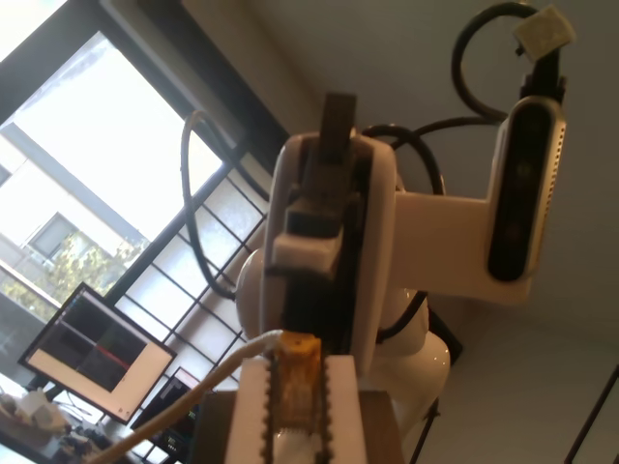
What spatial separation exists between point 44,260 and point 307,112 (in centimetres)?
143.9

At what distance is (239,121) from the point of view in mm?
2892

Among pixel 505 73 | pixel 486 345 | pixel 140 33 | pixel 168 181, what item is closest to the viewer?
pixel 505 73

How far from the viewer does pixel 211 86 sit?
2.814 metres

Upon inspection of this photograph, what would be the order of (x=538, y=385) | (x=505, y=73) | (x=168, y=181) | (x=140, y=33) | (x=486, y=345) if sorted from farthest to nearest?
(x=486, y=345) → (x=538, y=385) → (x=168, y=181) → (x=140, y=33) → (x=505, y=73)

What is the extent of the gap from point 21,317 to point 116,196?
705 millimetres

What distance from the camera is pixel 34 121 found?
8.795 ft

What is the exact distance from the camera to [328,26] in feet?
8.080

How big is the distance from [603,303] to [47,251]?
273.3 centimetres

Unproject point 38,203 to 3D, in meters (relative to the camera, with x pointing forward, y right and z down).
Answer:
(2.765, -1.267, -0.153)

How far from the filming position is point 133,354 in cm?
201.0

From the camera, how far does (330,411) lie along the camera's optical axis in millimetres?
112

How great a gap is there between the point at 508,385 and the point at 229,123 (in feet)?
7.262

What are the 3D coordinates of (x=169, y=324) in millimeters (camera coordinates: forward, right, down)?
(2922, -696, 434)

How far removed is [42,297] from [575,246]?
8.157 ft

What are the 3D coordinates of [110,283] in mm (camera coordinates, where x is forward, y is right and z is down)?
(2898, -977, 231)

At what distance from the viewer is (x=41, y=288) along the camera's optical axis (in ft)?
9.098

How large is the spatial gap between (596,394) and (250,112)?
232.3 cm

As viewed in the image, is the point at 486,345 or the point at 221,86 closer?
the point at 221,86

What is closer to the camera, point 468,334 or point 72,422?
point 72,422

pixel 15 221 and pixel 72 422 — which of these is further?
pixel 15 221

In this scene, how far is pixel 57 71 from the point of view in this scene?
8.795 ft

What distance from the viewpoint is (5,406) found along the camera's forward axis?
1834 millimetres
